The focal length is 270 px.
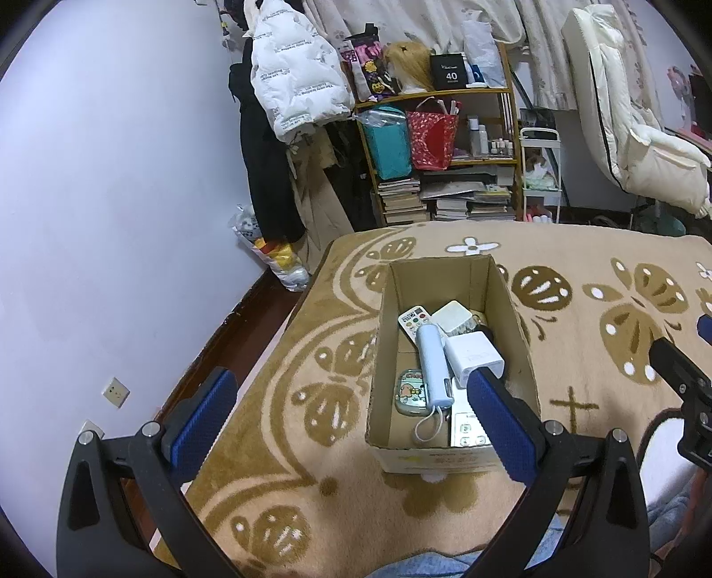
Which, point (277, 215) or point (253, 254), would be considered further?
point (253, 254)

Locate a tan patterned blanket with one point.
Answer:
[600, 275]

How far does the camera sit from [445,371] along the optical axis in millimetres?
282

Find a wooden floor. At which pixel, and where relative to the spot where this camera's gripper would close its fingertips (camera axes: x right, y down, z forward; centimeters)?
[248,329], offset (-50.2, 15.7, 113.3)

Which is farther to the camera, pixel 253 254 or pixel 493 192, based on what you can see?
pixel 253 254

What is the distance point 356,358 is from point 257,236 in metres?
0.91

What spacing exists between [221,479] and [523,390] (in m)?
0.39

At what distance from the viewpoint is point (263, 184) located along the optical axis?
1.03 meters

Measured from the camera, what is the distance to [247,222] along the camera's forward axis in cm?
112.6

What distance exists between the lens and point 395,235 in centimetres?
66.8

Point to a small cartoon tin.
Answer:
[410, 394]

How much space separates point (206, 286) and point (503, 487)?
1.20 meters

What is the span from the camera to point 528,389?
194 millimetres

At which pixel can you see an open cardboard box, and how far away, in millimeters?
(445,275), 361 millimeters

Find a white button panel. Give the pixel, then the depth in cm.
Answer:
(467, 431), 24.4 cm

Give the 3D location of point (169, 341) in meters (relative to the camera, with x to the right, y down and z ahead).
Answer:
(-0.724, 0.206, 0.899)

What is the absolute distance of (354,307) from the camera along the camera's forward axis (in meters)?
0.50

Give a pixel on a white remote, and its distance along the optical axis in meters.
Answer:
[413, 318], 0.388 meters

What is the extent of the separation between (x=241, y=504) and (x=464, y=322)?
0.38 m

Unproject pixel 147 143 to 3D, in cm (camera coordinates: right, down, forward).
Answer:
(-77.8, -55.7, 71.1)

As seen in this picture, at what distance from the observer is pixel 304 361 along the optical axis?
0.43m

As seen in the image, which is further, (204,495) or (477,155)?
(477,155)

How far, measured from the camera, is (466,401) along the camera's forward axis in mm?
264
